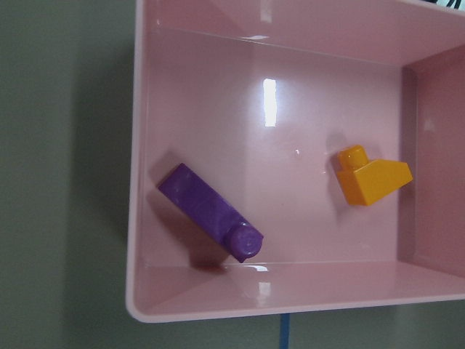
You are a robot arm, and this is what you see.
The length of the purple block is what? Roughly 3.9 in.
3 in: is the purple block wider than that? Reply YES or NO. NO.
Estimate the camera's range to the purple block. Roughly 11.4 in.
